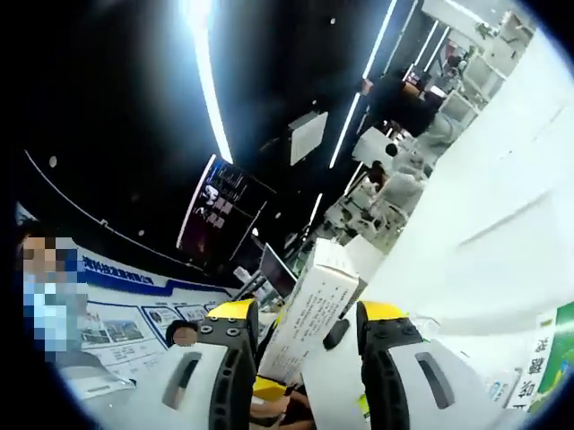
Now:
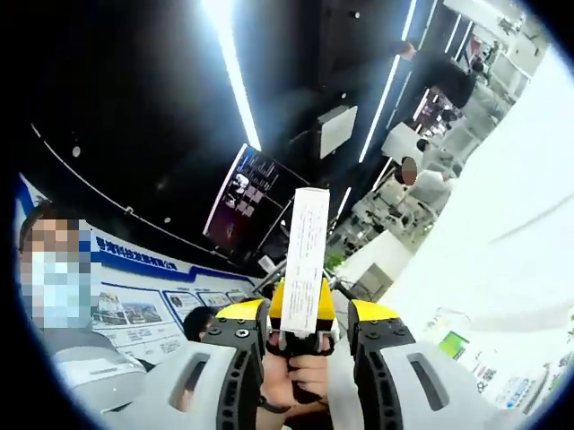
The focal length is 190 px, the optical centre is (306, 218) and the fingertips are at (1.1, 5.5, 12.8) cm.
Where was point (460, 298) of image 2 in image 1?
[431, 301]
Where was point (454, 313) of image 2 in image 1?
[421, 319]
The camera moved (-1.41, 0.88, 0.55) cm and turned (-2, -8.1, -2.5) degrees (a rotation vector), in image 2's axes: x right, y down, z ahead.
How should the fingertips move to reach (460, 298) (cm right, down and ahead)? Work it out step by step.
In image 1: (431, 301)
Lens distortion: too large to triangulate
Estimated depth ~ 20.6 cm
Right of the camera ~ 24.4 cm
Down from the camera ~ 12.7 cm
From the fingertips = (right, down, depth) - fingertips = (24.4, 12.7, 20.6) - (1.1, 5.5, 12.8) = (23.3, 7.2, 7.8) cm
Is that point where the fingertips would close? no
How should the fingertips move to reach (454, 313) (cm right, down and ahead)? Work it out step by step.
In image 1: (421, 319)
Lens distortion: too large to triangulate
Estimated depth ~ 16.3 cm
Right of the camera ~ 18.7 cm
Down from the camera ~ 12.1 cm
From the fingertips = (right, down, depth) - fingertips = (18.7, 12.1, 16.3) - (1.1, 5.5, 12.8) = (17.6, 6.6, 3.5) cm
Is that point where the fingertips would close? no
